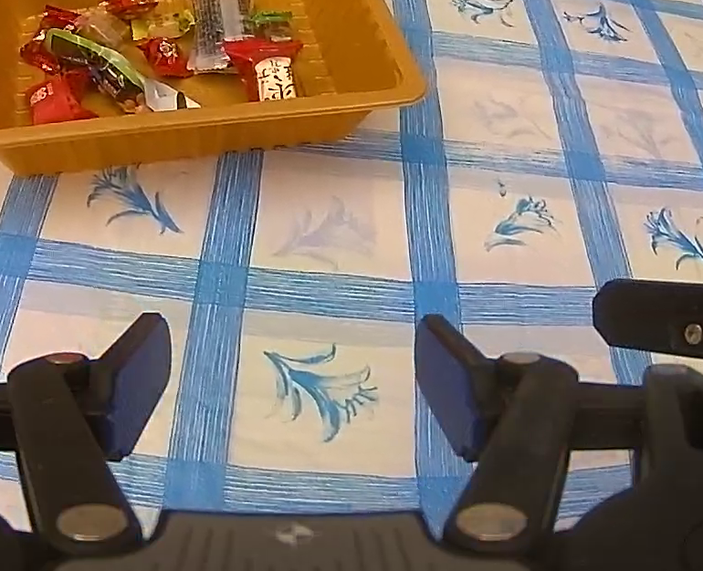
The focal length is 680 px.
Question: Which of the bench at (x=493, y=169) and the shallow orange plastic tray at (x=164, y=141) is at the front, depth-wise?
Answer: shallow orange plastic tray

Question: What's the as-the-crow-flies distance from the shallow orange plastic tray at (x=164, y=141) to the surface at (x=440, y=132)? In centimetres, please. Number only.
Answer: 18.3

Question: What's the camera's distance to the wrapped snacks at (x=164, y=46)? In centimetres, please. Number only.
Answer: 41.4

